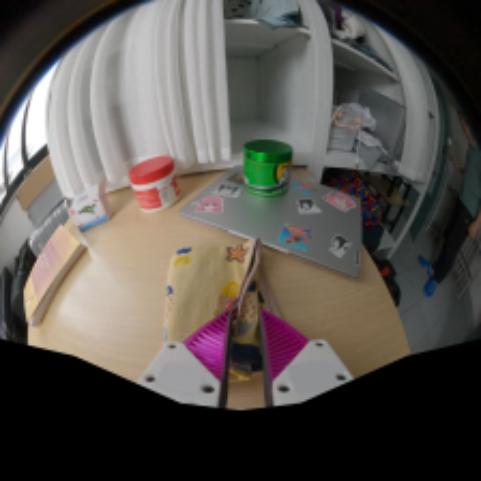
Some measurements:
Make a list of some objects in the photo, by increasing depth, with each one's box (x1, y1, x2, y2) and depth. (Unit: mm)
silver laptop: [180, 167, 363, 277]; 288 mm
green jar: [245, 140, 292, 198]; 296 mm
white jar with red lid: [129, 157, 180, 213]; 304 mm
small white box: [69, 183, 112, 232]; 307 mm
clear plastic bag: [333, 103, 376, 131]; 389 mm
gray storage box: [329, 125, 356, 150]; 449 mm

